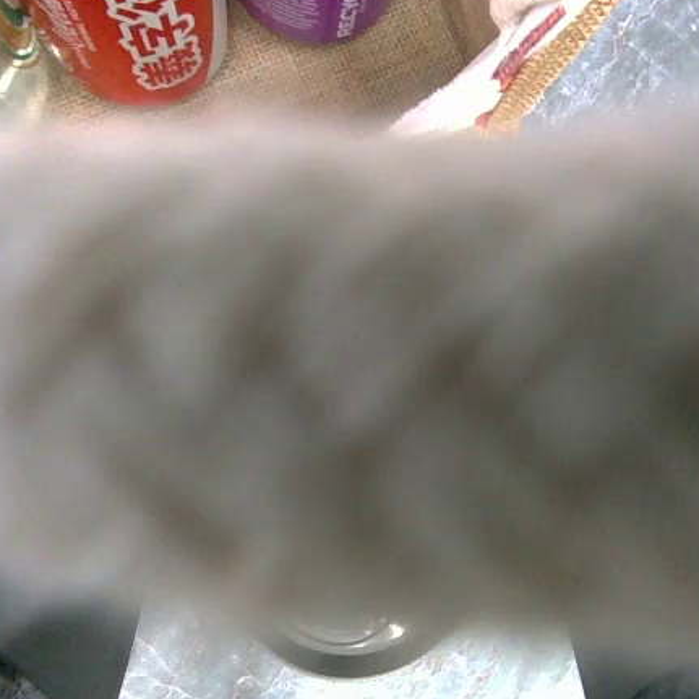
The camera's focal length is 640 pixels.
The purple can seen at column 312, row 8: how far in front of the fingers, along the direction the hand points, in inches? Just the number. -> 5.8
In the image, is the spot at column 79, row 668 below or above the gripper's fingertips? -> below
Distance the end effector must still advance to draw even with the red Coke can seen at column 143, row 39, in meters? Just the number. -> 0.110
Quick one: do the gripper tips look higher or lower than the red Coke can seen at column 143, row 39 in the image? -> lower
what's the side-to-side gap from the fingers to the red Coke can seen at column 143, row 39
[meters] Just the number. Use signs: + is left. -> +0.060
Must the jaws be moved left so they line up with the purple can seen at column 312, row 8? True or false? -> true
